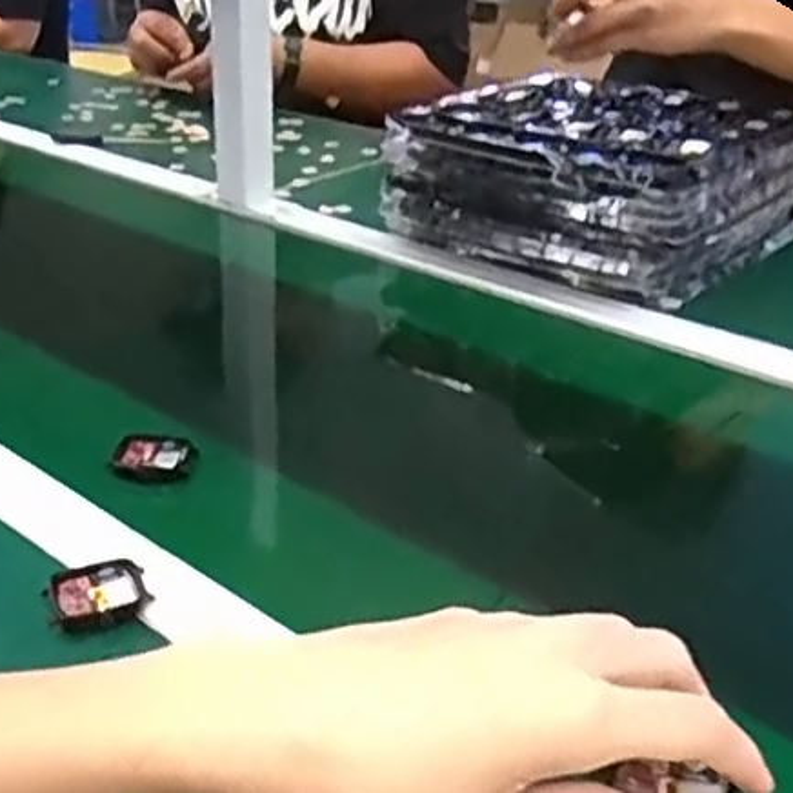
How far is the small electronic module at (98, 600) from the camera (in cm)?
50.1
